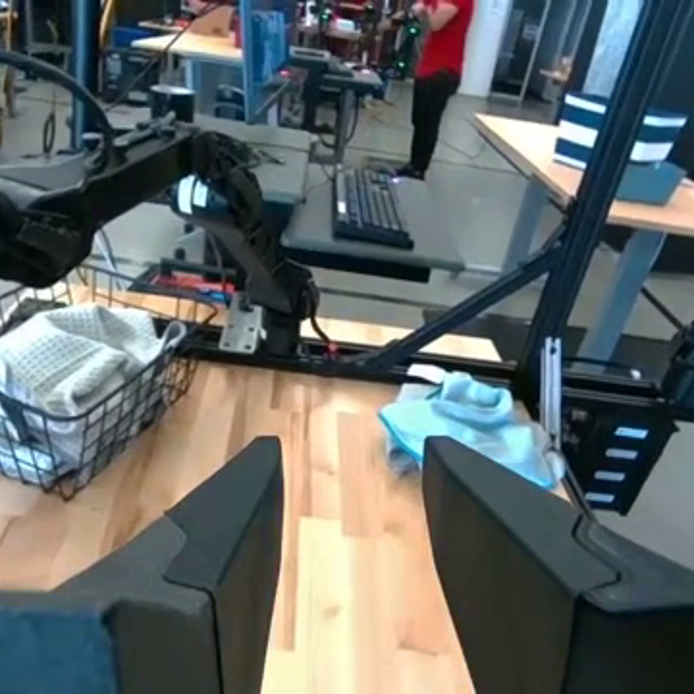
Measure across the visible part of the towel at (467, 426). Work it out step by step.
True size ≈ 20.9 cm
Opposite edges: (380, 418), (543, 434)
Size in the image = √((543 − 380)² + (434 − 418)²) = 164 px
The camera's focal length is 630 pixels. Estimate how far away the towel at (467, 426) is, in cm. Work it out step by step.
Distance = focal length × true size / size in the image = 630 × 20.9 / 164 = 80.3 cm
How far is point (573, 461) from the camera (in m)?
0.937
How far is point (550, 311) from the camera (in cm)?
83.4
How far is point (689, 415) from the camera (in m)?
0.907
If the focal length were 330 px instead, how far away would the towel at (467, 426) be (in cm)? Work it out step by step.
Distance = focal length × true size / size in the image = 330 × 20.9 / 164 = 42.1 cm
